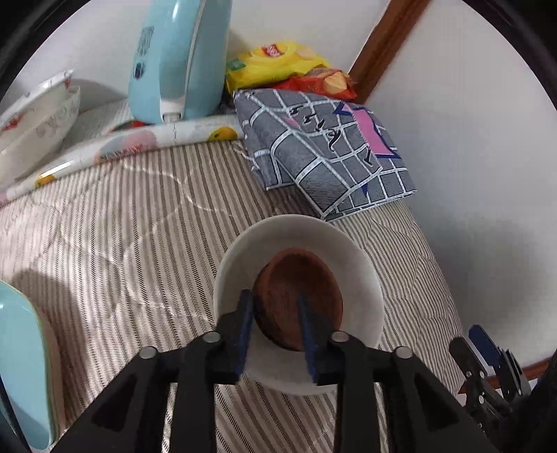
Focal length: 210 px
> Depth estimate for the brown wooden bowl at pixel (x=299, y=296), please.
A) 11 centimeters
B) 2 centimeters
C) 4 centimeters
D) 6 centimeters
A
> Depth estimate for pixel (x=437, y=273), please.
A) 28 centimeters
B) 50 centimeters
A
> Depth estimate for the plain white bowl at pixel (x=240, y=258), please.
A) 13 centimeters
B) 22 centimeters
A
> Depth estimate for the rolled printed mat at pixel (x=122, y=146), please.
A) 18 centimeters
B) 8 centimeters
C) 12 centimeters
A
